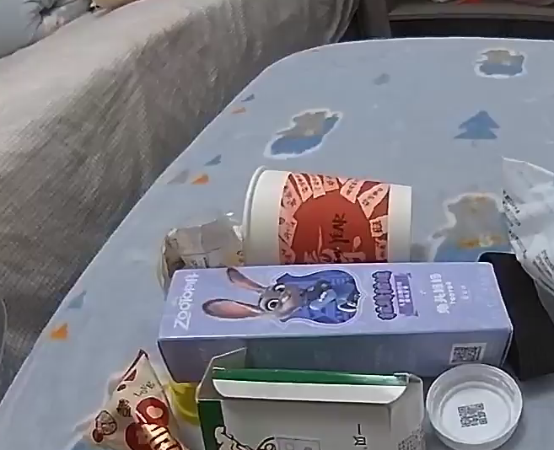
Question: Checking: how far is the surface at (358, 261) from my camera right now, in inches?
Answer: The camera is 9.7in from the surface at (358, 261).

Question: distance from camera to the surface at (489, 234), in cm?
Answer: Its depth is about 28.6cm.

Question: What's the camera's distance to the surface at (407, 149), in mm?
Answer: It's about 385mm away.

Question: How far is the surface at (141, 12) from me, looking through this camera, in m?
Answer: The surface at (141, 12) sits about 1.010m away.

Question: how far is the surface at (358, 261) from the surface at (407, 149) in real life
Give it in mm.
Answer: Roughly 169mm in a straight line.

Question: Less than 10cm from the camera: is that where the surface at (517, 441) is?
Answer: no

